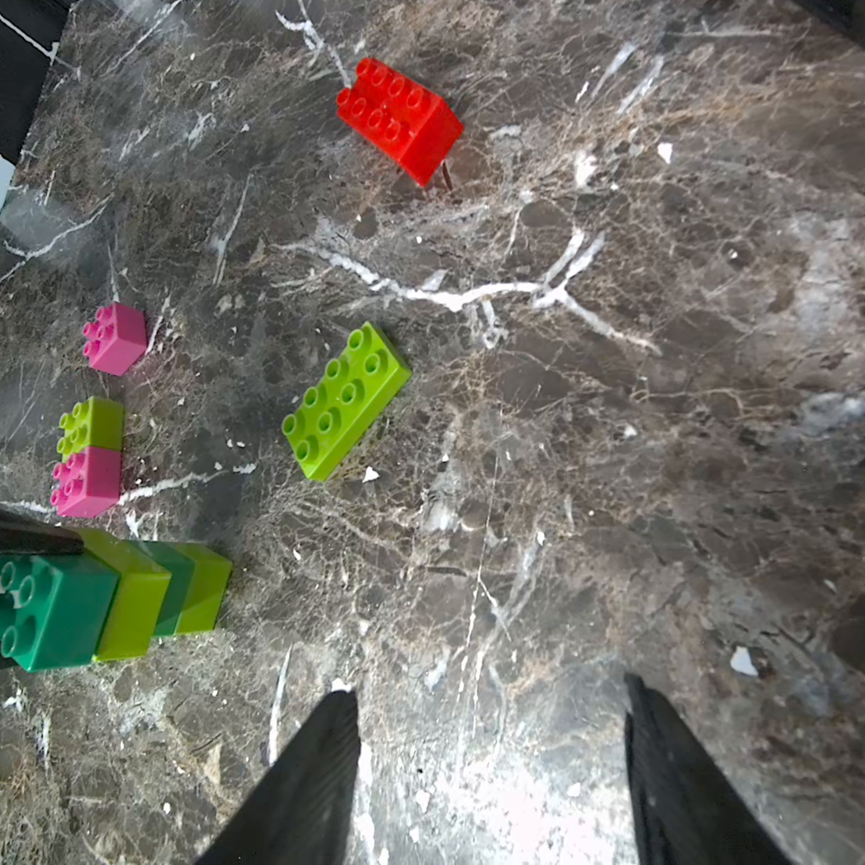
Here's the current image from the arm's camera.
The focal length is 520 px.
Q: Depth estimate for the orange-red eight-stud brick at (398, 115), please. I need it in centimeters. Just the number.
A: 24.1
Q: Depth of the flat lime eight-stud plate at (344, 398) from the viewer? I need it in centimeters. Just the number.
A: 22.8
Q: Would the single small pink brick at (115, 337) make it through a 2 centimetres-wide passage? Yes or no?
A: No
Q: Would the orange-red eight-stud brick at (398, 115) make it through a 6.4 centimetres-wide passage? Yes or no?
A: Yes
